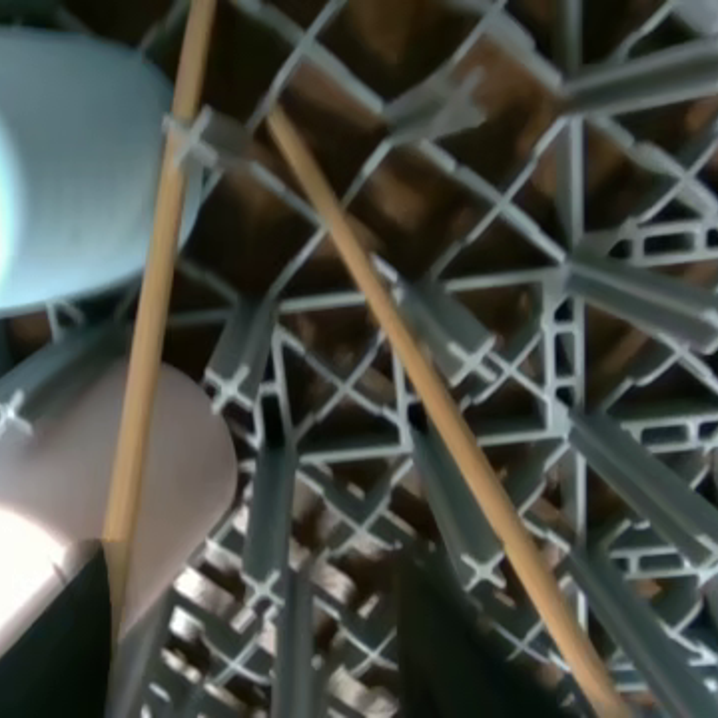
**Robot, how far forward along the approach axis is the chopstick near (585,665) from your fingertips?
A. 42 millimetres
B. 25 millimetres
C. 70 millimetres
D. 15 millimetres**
B.

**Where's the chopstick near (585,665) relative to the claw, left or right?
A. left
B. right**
B.

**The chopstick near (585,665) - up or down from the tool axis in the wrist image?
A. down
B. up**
A.

